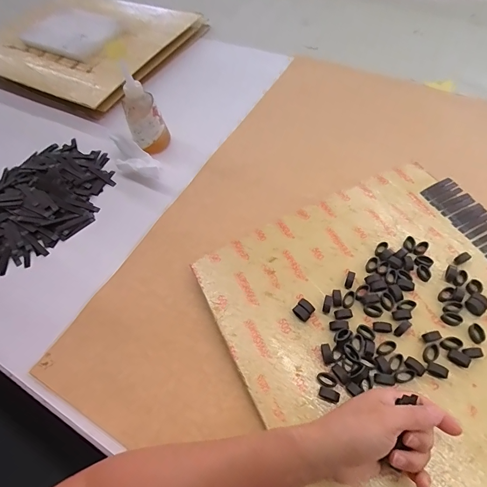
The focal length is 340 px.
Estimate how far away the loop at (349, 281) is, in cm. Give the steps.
Endpoints: (352, 271), (346, 289)
Actual span ~ 2.4 cm
Span in the image = sqrt((352 - 346)**2 + (289 - 271)**2) = 19 px
Distance = focal length * actual span / span in the image = 340 * 2.4 / 19 = 42.9 cm
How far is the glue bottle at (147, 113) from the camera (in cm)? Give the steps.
Endpoints: (120, 62), (162, 151)
Actual span ~ 16.8 cm
Span in the image = sqrt((162 - 120)**2 + (151 - 62)**2) = 98 px
Distance = focal length * actual span / span in the image = 340 * 16.8 / 98 = 58.3 cm
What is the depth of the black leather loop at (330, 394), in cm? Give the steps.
Endpoints: (318, 392), (339, 398)
Actual span ~ 2.4 cm
Span in the image = sqrt((339 - 318)**2 + (398 - 392)**2) = 22 px
Distance = focal length * actual span / span in the image = 340 * 2.4 / 22 = 37.1 cm
